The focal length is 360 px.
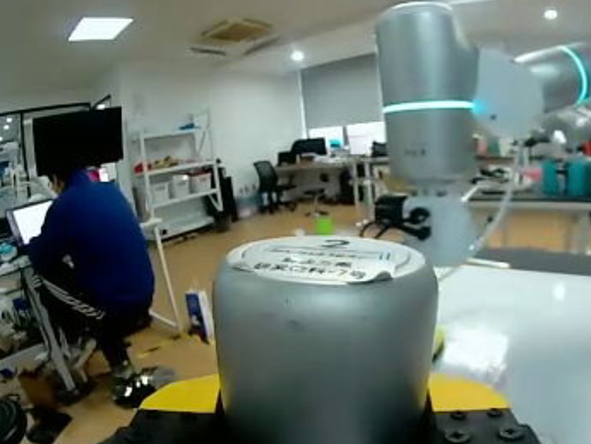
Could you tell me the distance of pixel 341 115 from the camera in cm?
569.6

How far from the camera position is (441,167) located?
33.6cm

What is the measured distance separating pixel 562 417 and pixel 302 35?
4.95 m

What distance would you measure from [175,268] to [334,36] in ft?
11.63

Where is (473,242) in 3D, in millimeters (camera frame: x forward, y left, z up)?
(368, -197, -23)

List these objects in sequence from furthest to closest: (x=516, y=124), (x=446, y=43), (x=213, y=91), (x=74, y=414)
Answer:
(x=213, y=91)
(x=74, y=414)
(x=516, y=124)
(x=446, y=43)

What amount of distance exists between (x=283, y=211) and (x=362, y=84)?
2.38 metres

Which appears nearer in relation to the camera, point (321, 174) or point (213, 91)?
point (213, 91)

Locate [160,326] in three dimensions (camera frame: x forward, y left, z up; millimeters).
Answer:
(2309, 942, -712)

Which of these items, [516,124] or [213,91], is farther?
[213,91]

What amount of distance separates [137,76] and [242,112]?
1.80 meters

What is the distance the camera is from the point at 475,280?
62.6 cm

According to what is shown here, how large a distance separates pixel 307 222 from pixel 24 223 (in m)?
3.75

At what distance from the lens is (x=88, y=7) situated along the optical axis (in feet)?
8.27

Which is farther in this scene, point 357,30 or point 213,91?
point 213,91

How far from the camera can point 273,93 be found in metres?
5.90

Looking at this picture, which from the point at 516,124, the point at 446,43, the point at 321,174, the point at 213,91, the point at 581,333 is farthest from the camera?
the point at 321,174

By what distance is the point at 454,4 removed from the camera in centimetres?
314.9

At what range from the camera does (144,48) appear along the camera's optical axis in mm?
4016

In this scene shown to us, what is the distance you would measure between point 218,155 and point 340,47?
7.992 feet

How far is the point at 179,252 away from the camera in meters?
4.15

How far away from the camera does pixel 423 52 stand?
1.020 ft

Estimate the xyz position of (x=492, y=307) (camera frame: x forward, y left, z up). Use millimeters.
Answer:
(516, -318, -141)
